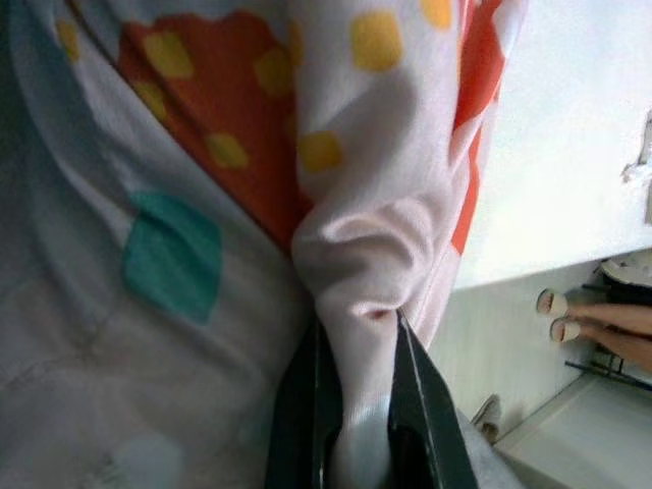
1. The spot at pixel (193, 445) is how far from the camera? Answer in centimeters.
roughly 9.3 cm
2. The spot at pixel (400, 473) is how far from the camera? Answer in centimeters.
roughly 6.9 cm
3. The spot at pixel (88, 448) is how far from the camera? Answer in centimeters.
roughly 9.3 cm
4. The spot at pixel (258, 300) is how far from the camera? Answer in centimeters.
roughly 9.1 cm
5. The spot at pixel (199, 391) is how far from the camera? Answer in centimeters.
roughly 9.4 cm
6. The spot at pixel (321, 102) is how far from the camera? Answer in centimeters.
roughly 7.5 cm
